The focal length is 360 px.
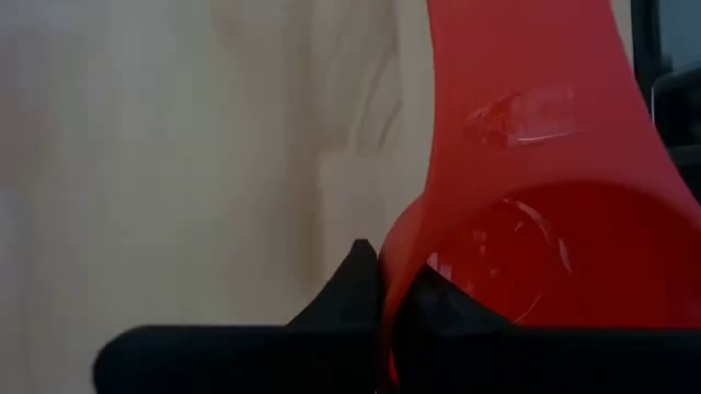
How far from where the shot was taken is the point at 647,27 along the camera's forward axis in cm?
21.7

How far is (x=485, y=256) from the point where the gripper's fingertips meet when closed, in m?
0.039

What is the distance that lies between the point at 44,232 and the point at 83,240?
0.65 inches

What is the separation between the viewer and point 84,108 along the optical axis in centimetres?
16.3

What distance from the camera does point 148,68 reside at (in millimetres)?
169

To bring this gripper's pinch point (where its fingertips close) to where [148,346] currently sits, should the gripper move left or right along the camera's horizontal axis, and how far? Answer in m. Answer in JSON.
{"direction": "left", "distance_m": 0.030}

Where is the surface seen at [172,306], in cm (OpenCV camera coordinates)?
(-8.6, 5.1, 16.8)

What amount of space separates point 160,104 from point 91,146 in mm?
36

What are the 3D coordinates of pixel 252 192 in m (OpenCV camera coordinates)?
(-0.050, -0.004, 0.176)

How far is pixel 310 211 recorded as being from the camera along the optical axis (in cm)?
18.0

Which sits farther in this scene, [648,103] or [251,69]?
[648,103]

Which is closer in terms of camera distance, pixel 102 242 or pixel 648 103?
pixel 102 242

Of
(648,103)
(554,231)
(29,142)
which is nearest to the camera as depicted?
(554,231)

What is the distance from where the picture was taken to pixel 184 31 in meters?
0.172

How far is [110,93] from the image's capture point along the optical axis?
0.166 metres

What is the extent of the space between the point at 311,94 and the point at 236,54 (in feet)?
0.138

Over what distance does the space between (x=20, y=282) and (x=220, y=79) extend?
0.423 ft

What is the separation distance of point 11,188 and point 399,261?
0.180m

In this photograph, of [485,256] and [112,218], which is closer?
[485,256]

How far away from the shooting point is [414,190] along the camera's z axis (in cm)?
19.1

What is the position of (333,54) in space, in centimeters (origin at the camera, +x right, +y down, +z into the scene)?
(-1.0, -7.6, 18.5)

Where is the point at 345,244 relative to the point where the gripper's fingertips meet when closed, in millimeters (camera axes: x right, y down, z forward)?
(-14, 4, 73)

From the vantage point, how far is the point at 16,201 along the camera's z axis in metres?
0.158

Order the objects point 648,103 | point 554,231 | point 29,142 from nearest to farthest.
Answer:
point 554,231 < point 29,142 < point 648,103

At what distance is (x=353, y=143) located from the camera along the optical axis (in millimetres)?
185

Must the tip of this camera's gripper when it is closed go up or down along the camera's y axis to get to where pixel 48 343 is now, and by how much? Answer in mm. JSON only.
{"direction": "down", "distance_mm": 45}

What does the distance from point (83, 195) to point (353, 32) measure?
15.4cm
